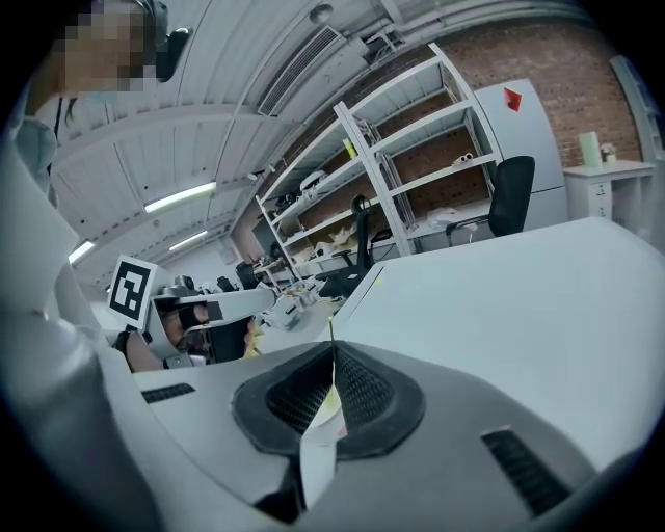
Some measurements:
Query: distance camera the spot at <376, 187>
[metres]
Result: About 1.333 metres from the camera.
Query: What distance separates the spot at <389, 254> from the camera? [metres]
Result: Roughly 2.218 metres from the viewpoint.
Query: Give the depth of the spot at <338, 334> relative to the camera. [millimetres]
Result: Estimated at 326 millimetres.
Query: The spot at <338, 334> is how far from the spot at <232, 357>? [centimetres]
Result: I get 21.5 centimetres.
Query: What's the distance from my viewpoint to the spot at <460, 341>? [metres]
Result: It's roughly 0.184 metres from the lens.
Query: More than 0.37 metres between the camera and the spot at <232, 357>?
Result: No.
